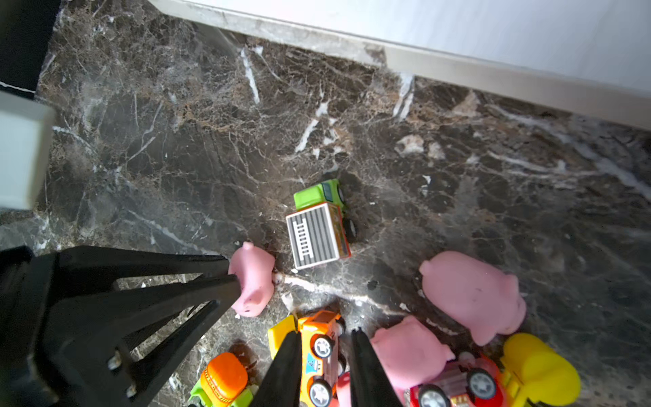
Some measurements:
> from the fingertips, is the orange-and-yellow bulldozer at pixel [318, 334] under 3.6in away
yes
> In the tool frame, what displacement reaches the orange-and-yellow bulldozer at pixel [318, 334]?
left: 0.1in, down: 1.2in, forward: 0.9in
